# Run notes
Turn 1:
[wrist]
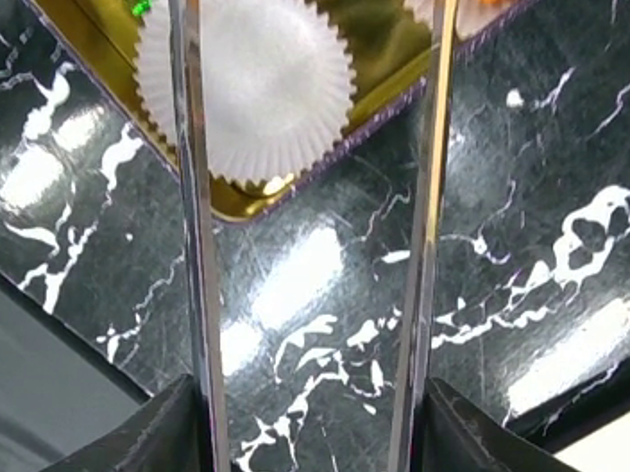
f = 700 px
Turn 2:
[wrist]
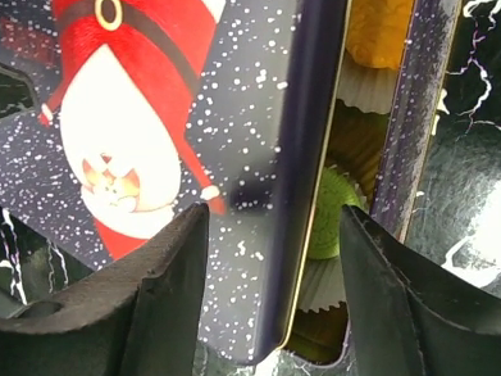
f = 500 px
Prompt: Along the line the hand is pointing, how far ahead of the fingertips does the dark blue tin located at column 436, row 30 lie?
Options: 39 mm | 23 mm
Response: 39 mm

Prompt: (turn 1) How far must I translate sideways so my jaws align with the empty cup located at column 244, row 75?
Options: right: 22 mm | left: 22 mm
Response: left: 22 mm

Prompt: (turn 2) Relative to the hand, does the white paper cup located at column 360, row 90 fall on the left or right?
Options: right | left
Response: right

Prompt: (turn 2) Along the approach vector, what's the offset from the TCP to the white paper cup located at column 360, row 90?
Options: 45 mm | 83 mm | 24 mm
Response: 45 mm

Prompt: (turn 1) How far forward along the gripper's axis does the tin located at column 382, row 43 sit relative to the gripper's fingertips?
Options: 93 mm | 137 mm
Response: 137 mm

